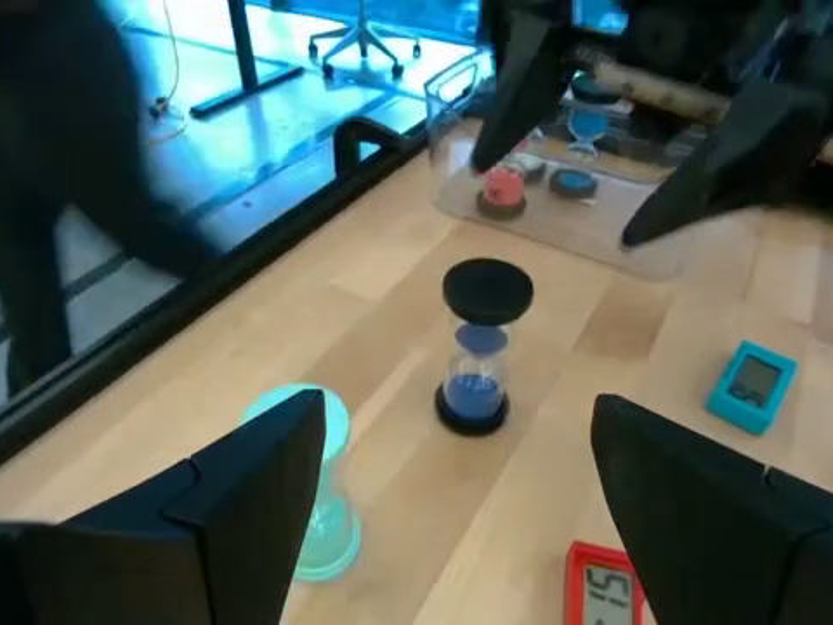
### how far do I still have to push forward to be even with the teal hourglass at pixel (332, 540)
Round it.
0.12 meters

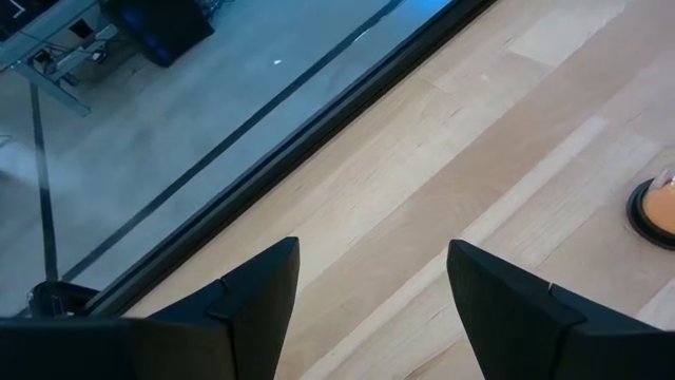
### how far do I still have to push forward to be even with the small sand timer at pixel (652, 196)
Round it.
0.09 meters

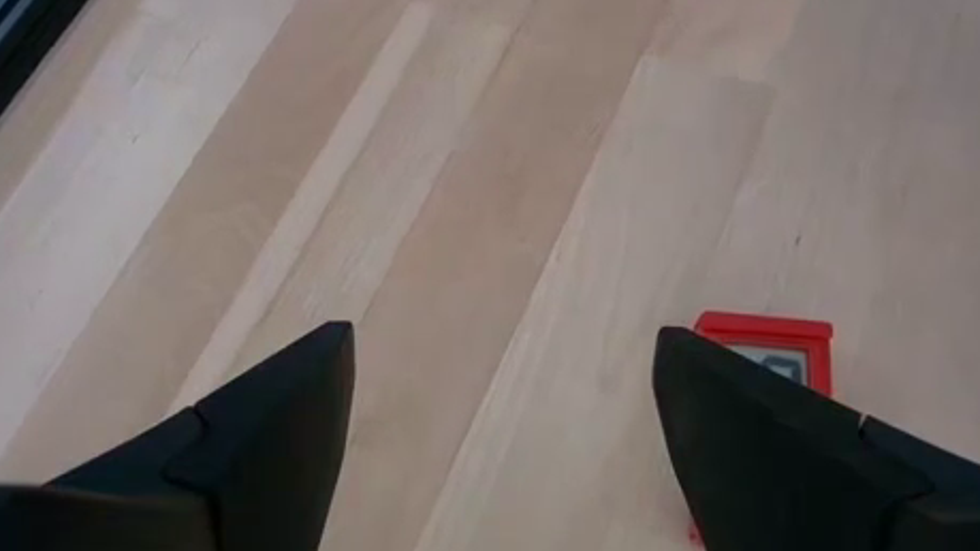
### how far do I still have to push forward to be even with the small red clock block at pixel (780, 342)
Round it.
0.07 meters

